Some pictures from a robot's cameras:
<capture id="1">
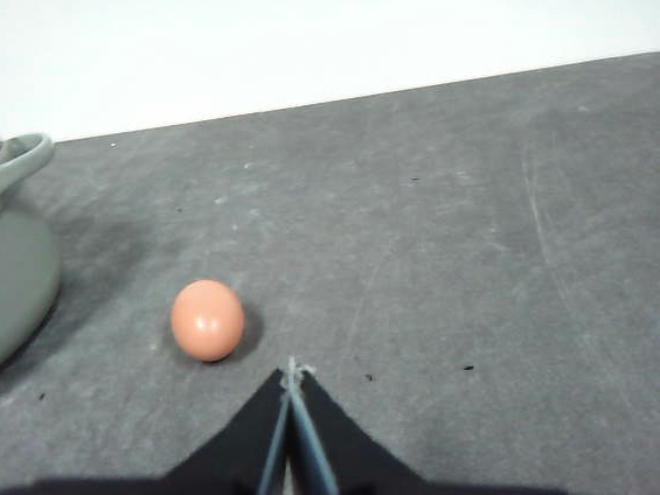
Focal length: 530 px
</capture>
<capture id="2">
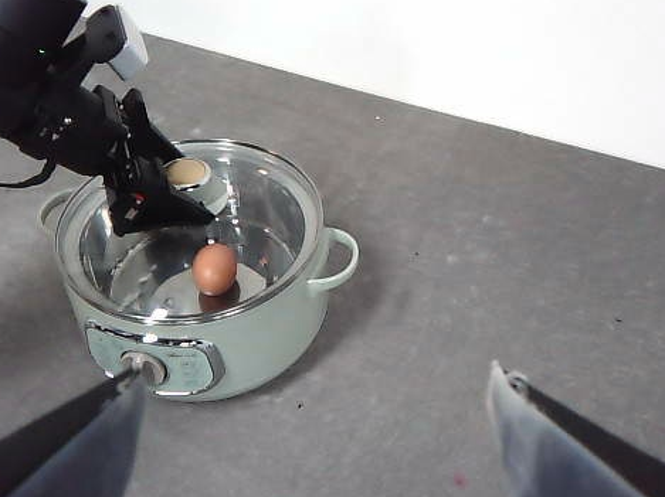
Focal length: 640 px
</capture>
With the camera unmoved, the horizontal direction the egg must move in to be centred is right.
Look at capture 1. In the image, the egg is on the left.
